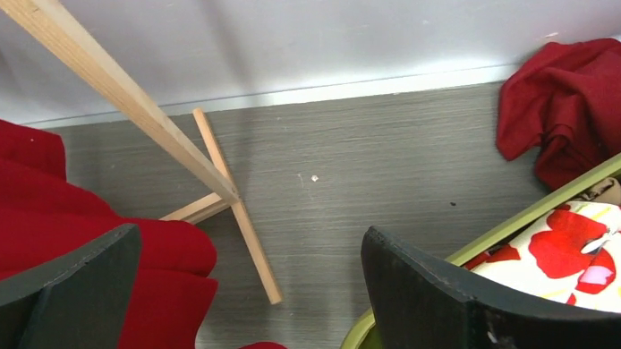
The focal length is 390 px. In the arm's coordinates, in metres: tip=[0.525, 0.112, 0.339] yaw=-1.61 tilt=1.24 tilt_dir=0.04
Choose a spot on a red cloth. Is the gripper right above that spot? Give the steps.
Red cloth: at (569, 96)
Where the gripper would land: (314, 296)
Error right in the image: about 0.278 m
Error up in the image: about 0.189 m
Image right, in the arm's axes = (cos(yaw), sin(yaw)) = (cos(-1.61), sin(-1.61)) = (-0.039, -0.999)
Image up, in the arm's axes = (-sin(yaw), cos(yaw)) = (0.999, -0.039)
Move = error right * image right + error up * image up = 0.278 * (-0.039, -0.999) + 0.189 * (0.999, -0.039) = (0.178, -0.285) m
Target = tip + move = (0.525, 0.112) + (0.178, -0.285) = (0.703, -0.173) m
Distance to move = sqrt(0.178^2 + (-0.285)^2) = 0.336 m
Lined up (within 0.02 m)? 0.336 >= 0.02, so no
